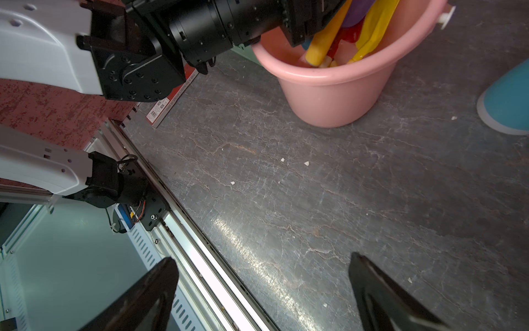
<question>How far are the gripper fingertips from the pink bucket seen at x=329, y=95? Tell me briefly.</question>
<answer>It measures 21.1 cm.</answer>
